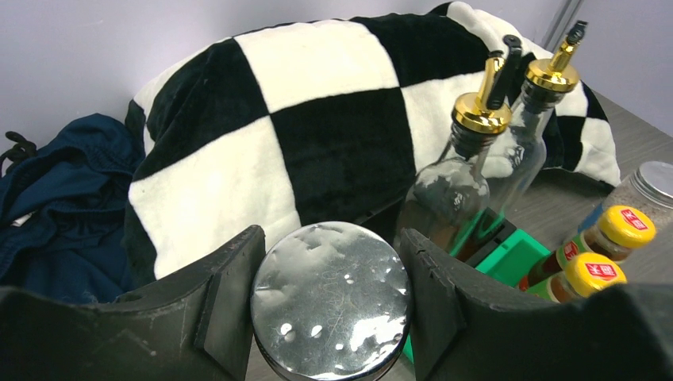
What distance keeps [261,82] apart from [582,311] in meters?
0.34

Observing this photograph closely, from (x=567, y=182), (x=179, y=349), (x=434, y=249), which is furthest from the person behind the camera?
(x=567, y=182)

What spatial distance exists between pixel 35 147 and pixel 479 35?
23.54 inches

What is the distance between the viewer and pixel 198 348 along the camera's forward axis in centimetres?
7.8

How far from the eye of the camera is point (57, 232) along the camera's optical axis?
0.41 m

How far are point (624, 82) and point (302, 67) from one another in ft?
2.38

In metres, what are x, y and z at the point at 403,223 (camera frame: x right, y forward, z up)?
(0.057, 0.291, -0.026)

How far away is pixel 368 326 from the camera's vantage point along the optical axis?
0.11 metres

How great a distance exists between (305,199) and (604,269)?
0.26 m

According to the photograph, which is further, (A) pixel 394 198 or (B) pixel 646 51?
(B) pixel 646 51

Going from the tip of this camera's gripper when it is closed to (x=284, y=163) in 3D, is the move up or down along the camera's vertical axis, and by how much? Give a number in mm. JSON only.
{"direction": "up", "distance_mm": 47}

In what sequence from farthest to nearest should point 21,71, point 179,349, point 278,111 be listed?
point 21,71, point 278,111, point 179,349

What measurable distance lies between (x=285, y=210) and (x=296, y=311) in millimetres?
247

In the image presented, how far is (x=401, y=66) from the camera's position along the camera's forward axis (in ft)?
1.25

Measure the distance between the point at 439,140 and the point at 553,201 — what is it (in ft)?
0.84

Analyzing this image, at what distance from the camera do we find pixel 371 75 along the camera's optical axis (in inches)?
14.53

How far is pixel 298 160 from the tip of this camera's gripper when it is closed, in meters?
0.20

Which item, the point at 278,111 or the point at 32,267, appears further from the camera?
the point at 32,267

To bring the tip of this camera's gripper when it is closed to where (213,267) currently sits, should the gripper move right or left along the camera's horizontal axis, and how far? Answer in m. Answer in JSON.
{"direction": "left", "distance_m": 0.032}

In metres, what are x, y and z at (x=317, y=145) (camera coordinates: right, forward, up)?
(-0.018, 0.348, 0.048)

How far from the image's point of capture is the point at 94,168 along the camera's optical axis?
431 mm

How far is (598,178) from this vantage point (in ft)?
1.60

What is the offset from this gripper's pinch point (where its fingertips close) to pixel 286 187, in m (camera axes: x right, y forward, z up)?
(-0.047, 0.199, 0.023)

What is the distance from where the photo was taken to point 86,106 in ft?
1.59

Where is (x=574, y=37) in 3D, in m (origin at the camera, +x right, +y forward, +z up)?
(0.155, 0.219, 0.100)

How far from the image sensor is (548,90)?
0.24 meters

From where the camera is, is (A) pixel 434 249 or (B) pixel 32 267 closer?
(A) pixel 434 249
